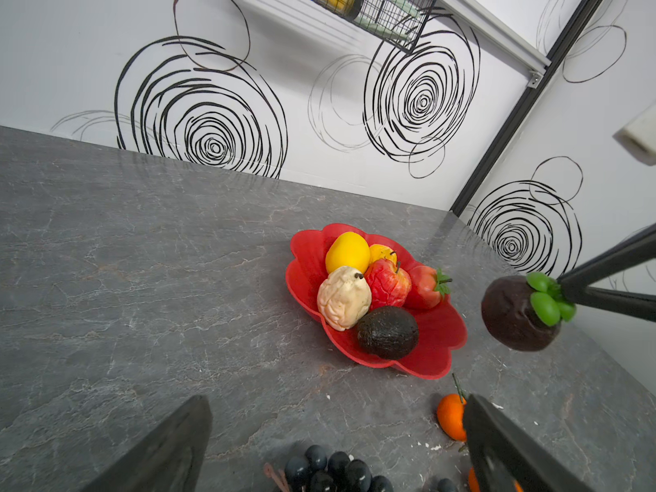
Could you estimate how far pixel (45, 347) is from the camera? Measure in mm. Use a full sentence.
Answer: Pixel (45, 347) is at a depth of 233 millimeters.
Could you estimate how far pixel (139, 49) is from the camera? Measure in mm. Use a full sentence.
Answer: Pixel (139, 49) is at a depth of 478 millimeters.
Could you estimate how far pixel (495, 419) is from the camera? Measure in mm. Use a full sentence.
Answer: Pixel (495, 419) is at a depth of 75 millimeters.
